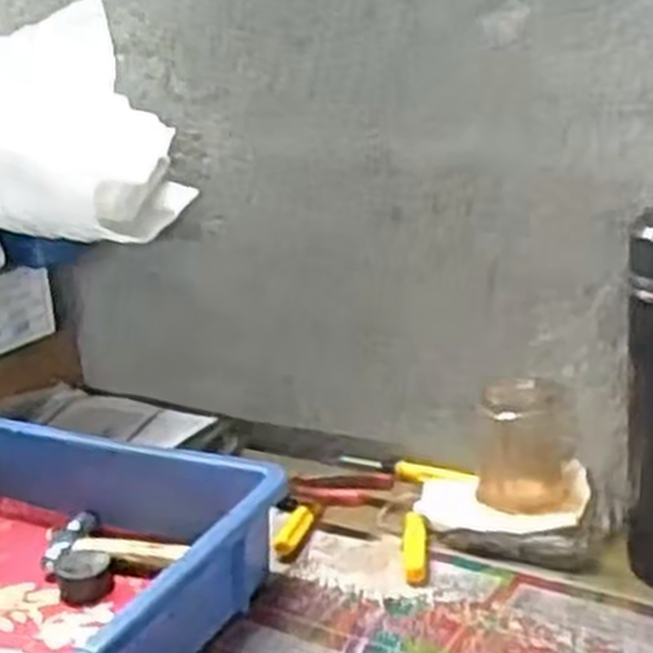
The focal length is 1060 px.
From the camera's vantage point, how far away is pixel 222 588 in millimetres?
631

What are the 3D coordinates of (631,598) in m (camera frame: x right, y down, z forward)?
(0.184, 0.166, 0.666)

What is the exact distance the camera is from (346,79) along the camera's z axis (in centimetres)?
75.2

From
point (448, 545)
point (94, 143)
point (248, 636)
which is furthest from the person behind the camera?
point (94, 143)

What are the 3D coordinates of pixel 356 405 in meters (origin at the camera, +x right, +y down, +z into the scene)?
(0.023, 0.063, 0.850)

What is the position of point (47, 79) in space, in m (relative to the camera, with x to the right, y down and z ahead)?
(-0.222, -0.197, 0.834)

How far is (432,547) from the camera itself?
2.373 ft

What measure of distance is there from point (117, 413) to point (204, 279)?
140 millimetres

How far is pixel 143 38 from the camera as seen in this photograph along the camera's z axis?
0.82m

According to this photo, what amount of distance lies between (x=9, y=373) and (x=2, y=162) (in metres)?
0.21

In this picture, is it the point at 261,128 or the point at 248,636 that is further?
the point at 261,128

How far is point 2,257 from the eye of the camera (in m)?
0.84

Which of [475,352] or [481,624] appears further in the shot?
[475,352]

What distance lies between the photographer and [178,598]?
582 mm

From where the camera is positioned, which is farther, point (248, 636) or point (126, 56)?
point (126, 56)

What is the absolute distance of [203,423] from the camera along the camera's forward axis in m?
0.87

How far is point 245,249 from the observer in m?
0.84

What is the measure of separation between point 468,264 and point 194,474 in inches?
10.49

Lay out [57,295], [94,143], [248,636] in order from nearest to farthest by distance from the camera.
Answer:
[248,636] → [94,143] → [57,295]

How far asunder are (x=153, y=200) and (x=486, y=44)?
10.58 inches

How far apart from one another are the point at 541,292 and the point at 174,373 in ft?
1.11

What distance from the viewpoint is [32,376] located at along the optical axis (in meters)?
0.93

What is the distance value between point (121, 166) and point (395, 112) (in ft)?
0.69
